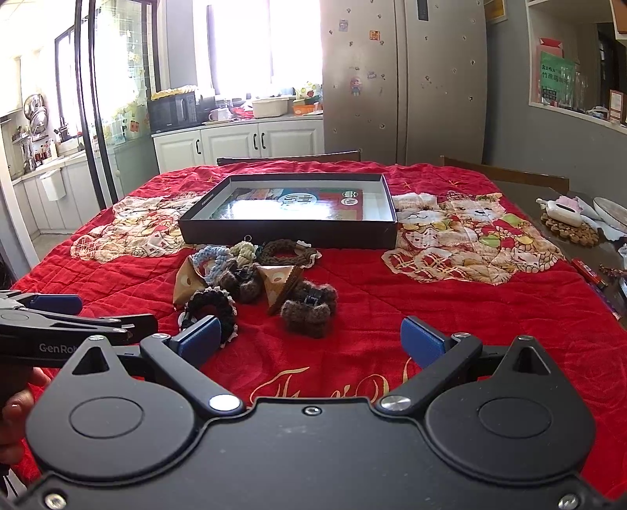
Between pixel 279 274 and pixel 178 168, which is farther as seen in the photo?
pixel 178 168

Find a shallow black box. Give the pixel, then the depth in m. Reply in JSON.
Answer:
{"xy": [290, 233], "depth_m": 0.393}

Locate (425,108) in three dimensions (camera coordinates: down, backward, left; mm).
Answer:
(-731, -1332, -598)

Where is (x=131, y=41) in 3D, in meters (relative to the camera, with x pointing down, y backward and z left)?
(-1.680, -1.593, 1.474)

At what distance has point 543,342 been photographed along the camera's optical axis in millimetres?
218

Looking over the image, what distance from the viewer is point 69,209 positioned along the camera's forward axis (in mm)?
2187

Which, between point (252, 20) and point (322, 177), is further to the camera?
point (252, 20)

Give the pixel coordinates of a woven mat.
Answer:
(572, 233)

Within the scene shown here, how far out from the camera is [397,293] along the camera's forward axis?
0.307 meters

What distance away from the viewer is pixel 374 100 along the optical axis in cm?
135.6

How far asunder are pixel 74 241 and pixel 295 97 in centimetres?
187.7

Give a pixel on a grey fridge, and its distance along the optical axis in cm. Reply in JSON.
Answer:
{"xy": [403, 79], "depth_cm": 127.3}

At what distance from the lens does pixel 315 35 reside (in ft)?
6.004

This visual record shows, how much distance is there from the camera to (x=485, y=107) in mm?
1264

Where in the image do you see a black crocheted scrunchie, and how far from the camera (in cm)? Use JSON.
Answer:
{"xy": [213, 304], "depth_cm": 28.2}

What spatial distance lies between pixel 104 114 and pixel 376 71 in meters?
1.846

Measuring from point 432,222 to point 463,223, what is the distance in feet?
0.200

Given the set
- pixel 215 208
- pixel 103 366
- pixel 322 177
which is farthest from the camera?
pixel 322 177

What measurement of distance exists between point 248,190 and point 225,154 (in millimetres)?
1569

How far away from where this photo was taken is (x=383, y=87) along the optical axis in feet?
4.312

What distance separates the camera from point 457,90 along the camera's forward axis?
4.098ft
